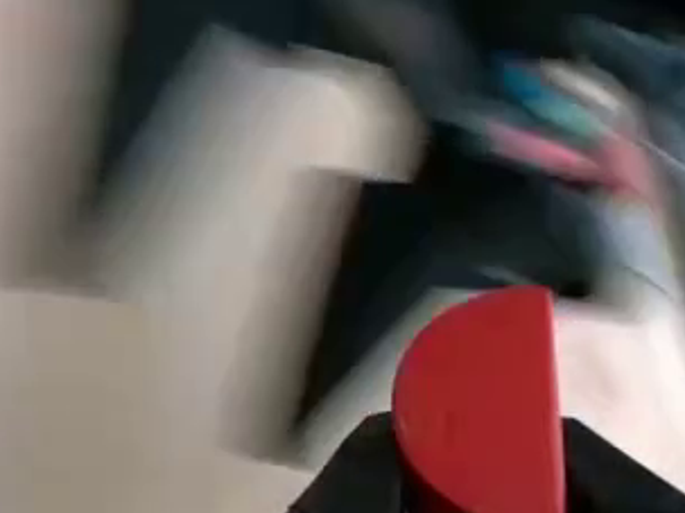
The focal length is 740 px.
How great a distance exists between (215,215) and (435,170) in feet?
0.481

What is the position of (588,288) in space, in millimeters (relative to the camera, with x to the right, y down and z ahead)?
(57, 7, 165)

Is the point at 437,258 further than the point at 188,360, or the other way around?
the point at 188,360

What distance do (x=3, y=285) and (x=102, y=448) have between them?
0.190 feet

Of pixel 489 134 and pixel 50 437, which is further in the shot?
pixel 50 437

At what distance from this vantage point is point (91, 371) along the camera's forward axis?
227mm

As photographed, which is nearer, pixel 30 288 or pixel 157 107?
pixel 157 107

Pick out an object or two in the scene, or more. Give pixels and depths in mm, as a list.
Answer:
- red half-round block (484,430): 83 mm

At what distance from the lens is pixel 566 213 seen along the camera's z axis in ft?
0.480

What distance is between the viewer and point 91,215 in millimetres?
94

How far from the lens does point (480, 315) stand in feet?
0.316

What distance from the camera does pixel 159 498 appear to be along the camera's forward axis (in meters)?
0.216

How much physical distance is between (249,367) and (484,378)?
180 millimetres

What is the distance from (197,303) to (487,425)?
0.627 feet

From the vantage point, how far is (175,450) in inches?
8.94

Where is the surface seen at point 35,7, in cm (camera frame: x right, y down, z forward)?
(-11.6, -9.4, 29.6)

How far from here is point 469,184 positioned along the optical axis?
6.05 inches

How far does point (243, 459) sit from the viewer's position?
0.780 ft
